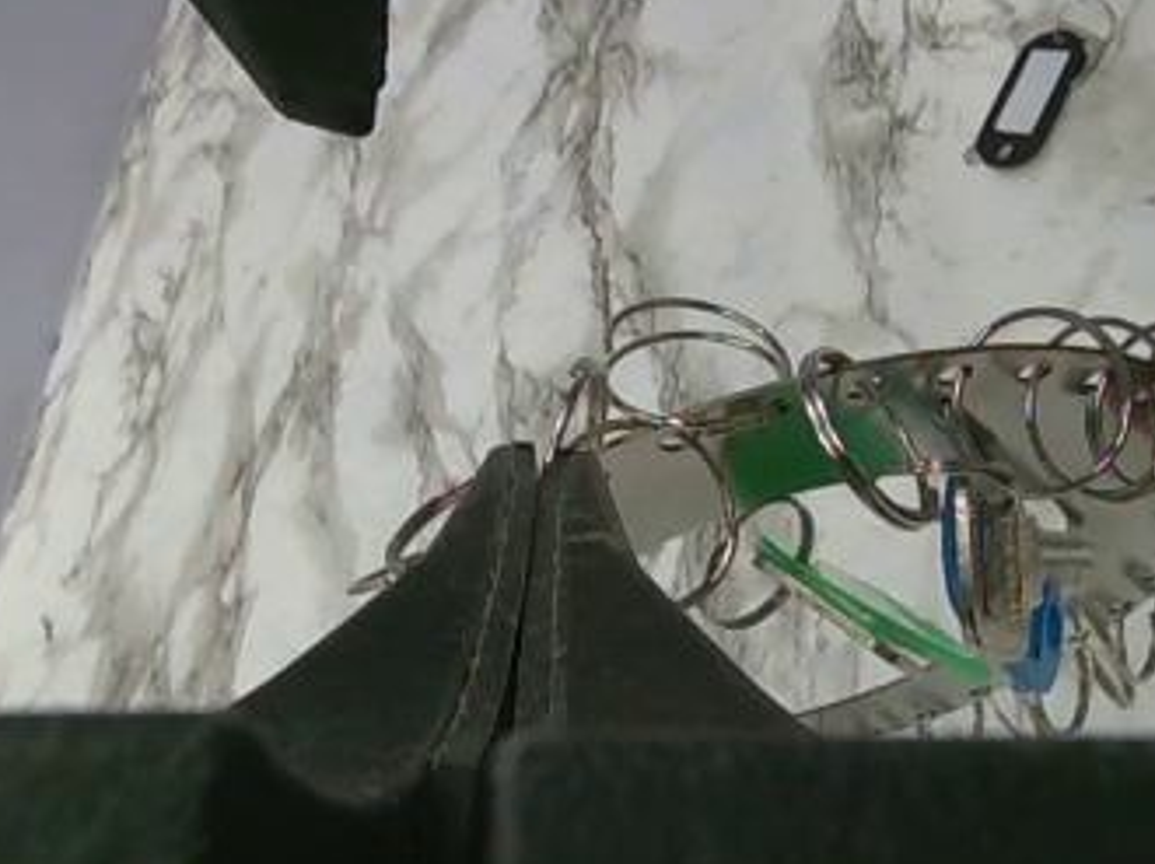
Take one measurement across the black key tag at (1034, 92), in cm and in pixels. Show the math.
Real size ≈ 4.9 cm
Edges: (994, 167), (1069, 29)
Apparent size = √((1069 − 994)² + (167 − 29)²) = 157 px
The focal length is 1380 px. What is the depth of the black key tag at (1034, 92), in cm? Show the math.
Depth = focal length × real size ÷ apparent size = 1380 × 4.9 ÷ 157 = 43.1 cm
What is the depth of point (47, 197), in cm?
79.1
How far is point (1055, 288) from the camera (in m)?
0.384
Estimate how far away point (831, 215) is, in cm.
44.9
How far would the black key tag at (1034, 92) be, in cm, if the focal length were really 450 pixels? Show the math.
Depth = focal length × real size ÷ apparent size = 450 × 4.9 ÷ 157 = 14.0 cm
